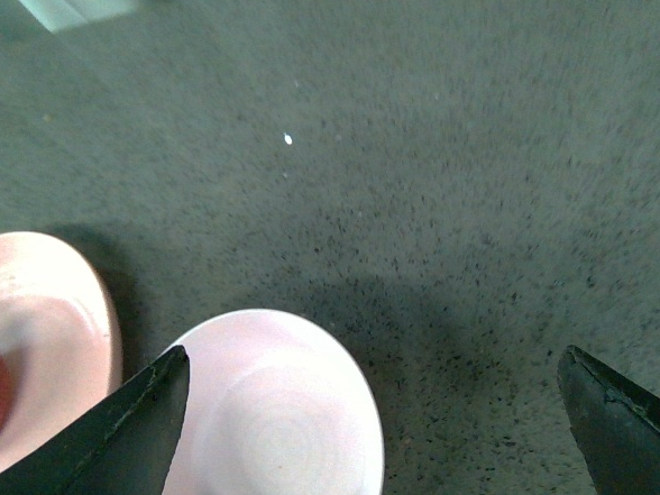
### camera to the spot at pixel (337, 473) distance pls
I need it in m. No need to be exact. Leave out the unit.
0.20

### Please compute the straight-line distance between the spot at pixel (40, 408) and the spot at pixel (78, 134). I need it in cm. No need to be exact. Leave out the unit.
23

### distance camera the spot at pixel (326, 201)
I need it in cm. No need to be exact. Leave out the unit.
27

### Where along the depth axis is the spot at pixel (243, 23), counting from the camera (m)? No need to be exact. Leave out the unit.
0.38

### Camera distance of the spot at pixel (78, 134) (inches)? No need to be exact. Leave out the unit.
15

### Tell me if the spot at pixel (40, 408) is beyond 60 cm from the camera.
No

